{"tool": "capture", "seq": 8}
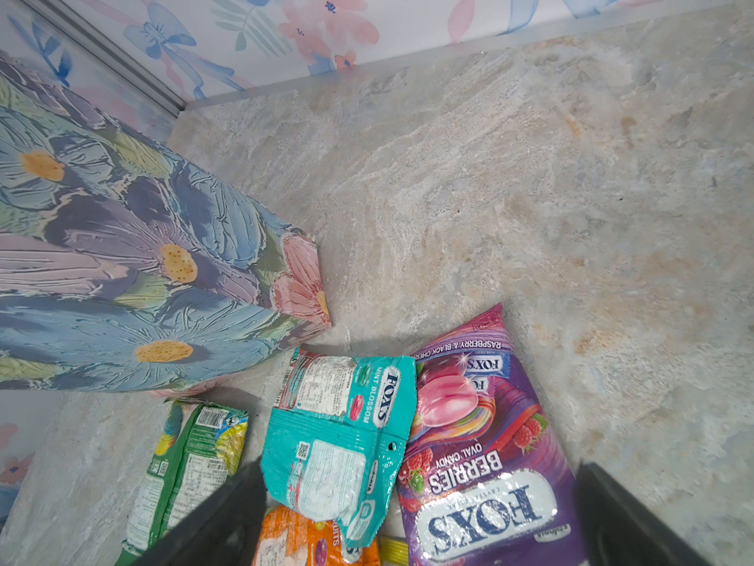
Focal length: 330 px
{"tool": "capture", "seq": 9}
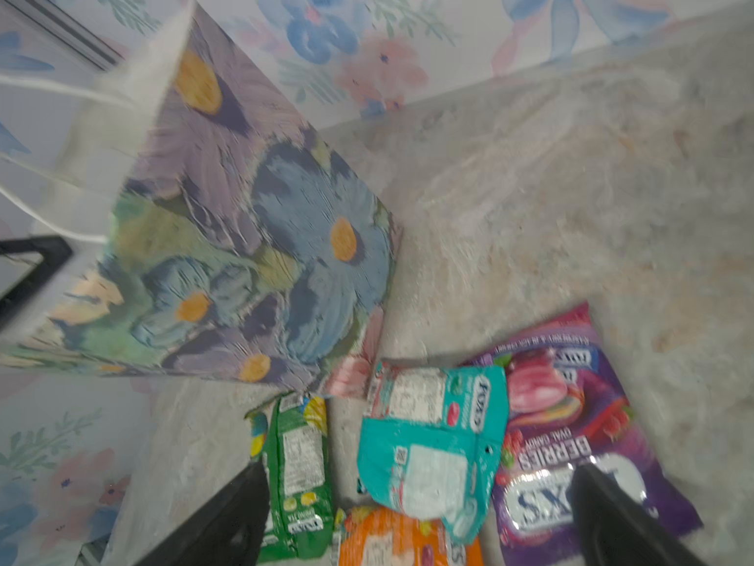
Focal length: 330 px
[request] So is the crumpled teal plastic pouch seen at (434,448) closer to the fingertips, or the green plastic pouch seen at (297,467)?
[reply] Closer one's the crumpled teal plastic pouch.
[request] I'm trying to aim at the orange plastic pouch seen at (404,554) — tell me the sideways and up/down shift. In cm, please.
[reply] Adjust 1.2 cm to the left and 22.4 cm down.
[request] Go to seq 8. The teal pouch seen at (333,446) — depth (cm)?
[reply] The teal pouch seen at (333,446) sits about 25.7 cm away.
